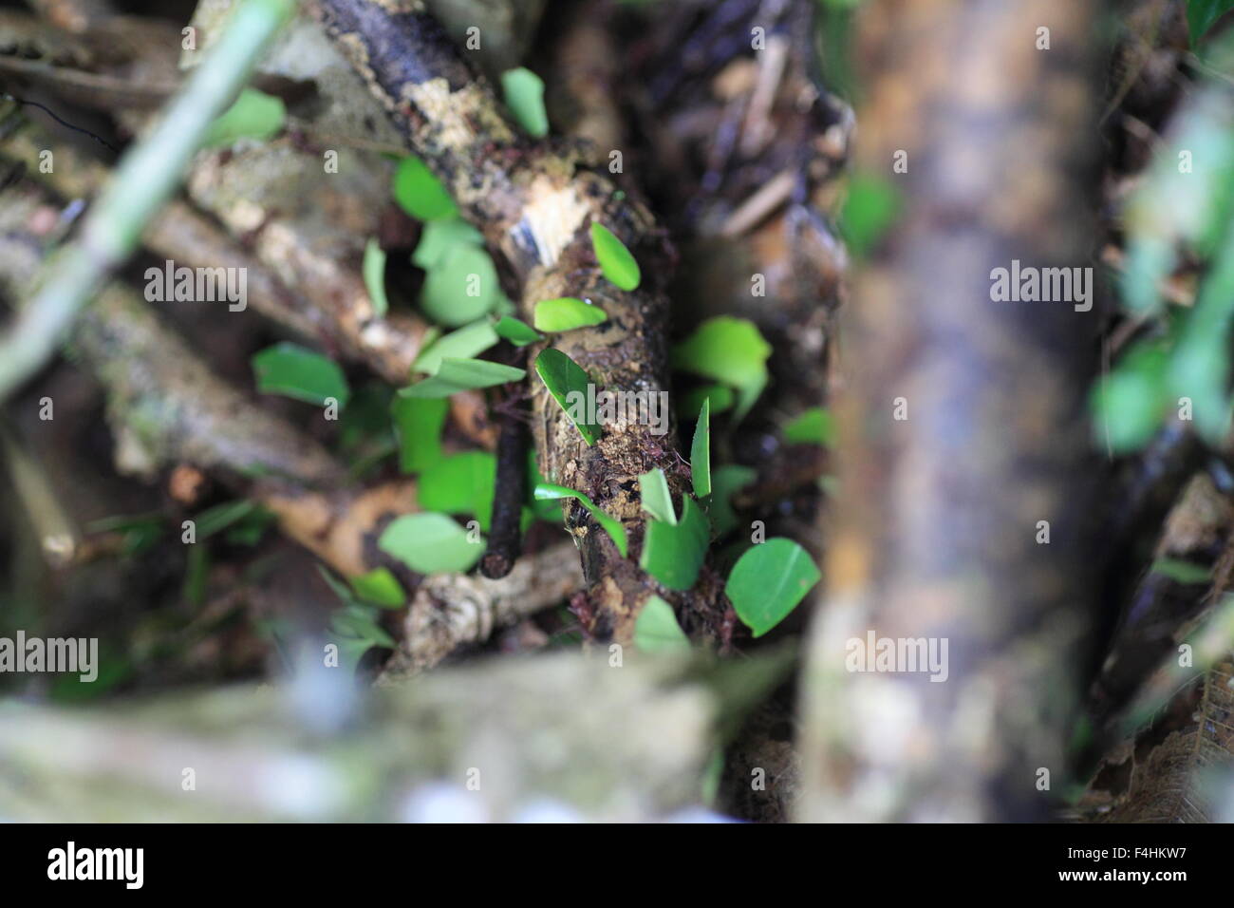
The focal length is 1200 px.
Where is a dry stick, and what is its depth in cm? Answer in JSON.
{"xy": [507, 492], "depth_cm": 17.6}
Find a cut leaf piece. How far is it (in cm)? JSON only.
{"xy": [461, 378], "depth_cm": 16.8}
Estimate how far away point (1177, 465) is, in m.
0.18
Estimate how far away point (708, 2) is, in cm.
23.4
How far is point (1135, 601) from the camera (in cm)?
17.6
